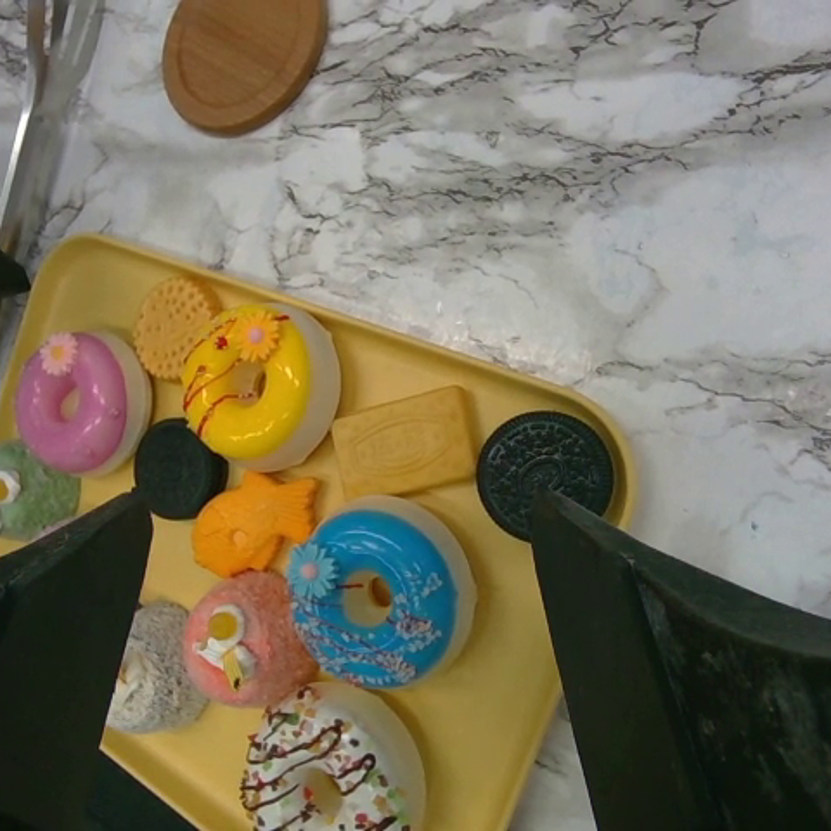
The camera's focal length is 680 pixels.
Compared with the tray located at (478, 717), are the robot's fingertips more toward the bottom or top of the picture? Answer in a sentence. The robot's fingertips are closer to the top edge than the tray located at (478, 717).
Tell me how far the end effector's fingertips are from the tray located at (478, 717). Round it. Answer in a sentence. The gap is 5 inches.
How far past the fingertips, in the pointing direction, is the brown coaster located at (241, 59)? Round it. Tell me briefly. 10 inches ahead.
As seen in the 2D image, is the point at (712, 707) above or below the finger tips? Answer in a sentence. The point at (712, 707) appears below the finger tips in the 2D image.
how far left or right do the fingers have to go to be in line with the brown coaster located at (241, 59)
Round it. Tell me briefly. Probably 2 inches to the left.
